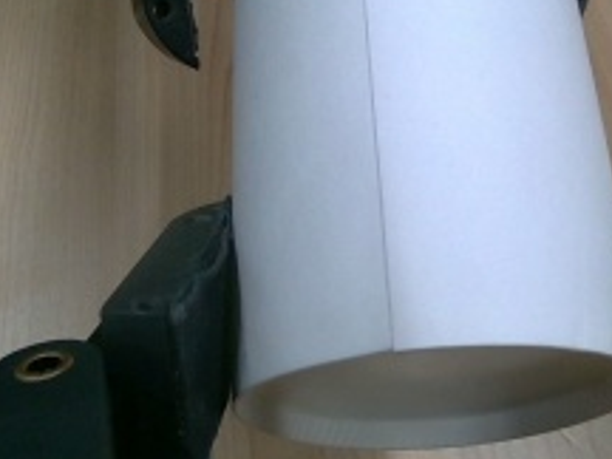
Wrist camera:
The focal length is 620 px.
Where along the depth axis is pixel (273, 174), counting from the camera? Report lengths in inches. 3.1 inches
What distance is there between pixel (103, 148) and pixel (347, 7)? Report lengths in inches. 6.7 inches
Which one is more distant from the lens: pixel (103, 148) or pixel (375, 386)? pixel (103, 148)
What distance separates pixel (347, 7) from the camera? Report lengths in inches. 3.1 inches
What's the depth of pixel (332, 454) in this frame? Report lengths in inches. 6.9 inches
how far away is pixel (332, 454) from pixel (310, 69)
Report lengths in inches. 5.1 inches
